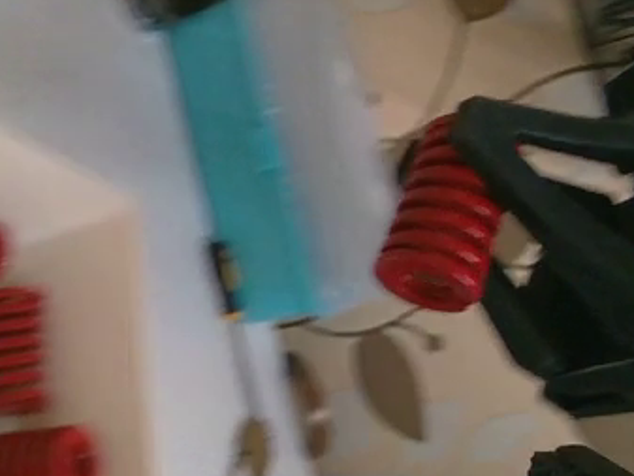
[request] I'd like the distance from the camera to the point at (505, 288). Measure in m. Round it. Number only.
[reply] 0.20
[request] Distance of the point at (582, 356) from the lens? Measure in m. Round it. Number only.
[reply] 0.20
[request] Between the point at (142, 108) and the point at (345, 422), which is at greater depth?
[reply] point at (345, 422)
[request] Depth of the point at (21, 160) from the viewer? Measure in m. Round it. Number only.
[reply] 0.27
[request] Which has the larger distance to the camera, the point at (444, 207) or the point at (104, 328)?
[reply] point at (104, 328)
